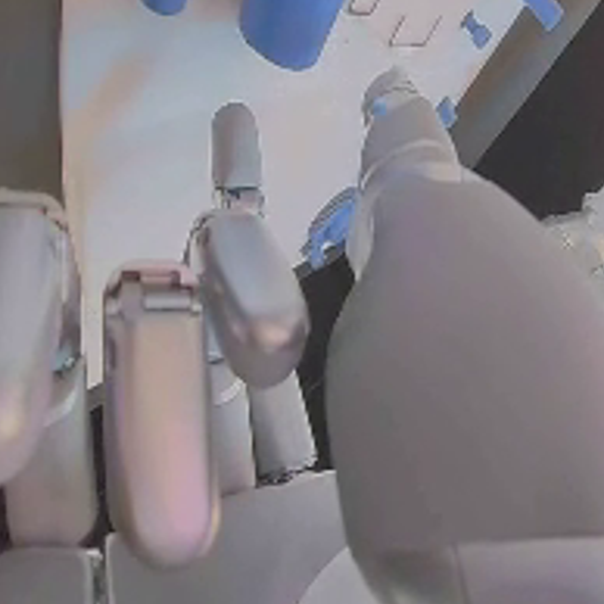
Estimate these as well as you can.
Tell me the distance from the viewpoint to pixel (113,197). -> From the lens, pixel (113,197) is about 17.2 cm away.
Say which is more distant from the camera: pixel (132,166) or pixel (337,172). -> Between pixel (132,166) and pixel (337,172), the one lying at greater depth is pixel (337,172).
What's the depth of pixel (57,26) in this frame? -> Pixel (57,26) sits 10.1 cm from the camera.
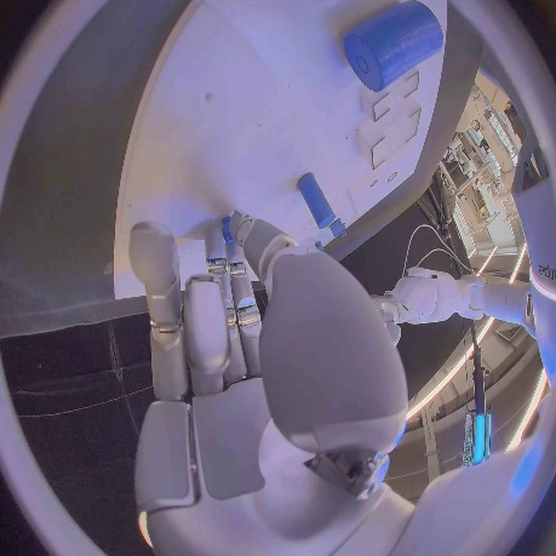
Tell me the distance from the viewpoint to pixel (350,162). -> From the lens, pixel (350,162) is about 15.6 cm away.
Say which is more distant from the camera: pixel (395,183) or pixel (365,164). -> Between pixel (395,183) and pixel (365,164), the one lying at greater depth is pixel (395,183).
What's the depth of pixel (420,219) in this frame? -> Pixel (420,219) sits 57.7 cm from the camera.
